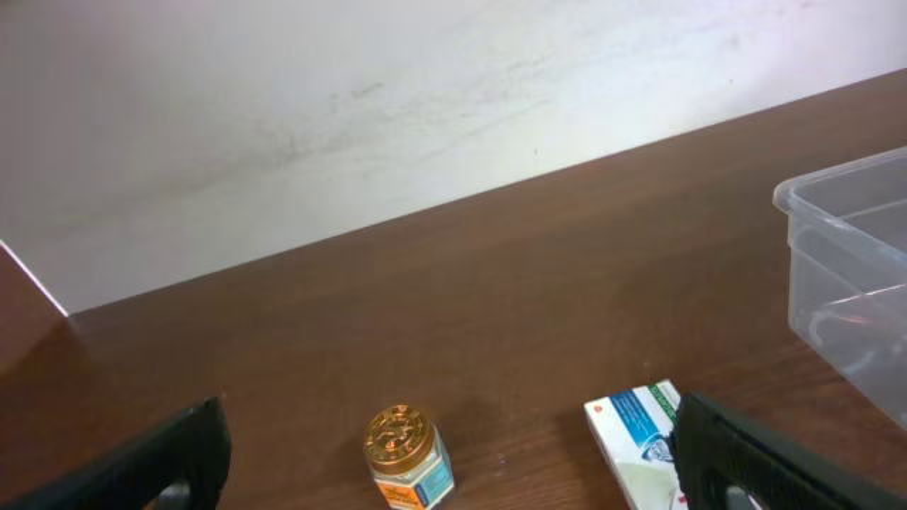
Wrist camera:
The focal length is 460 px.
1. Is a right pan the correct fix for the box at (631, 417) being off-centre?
Yes.
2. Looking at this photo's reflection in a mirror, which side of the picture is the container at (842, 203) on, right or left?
Left.
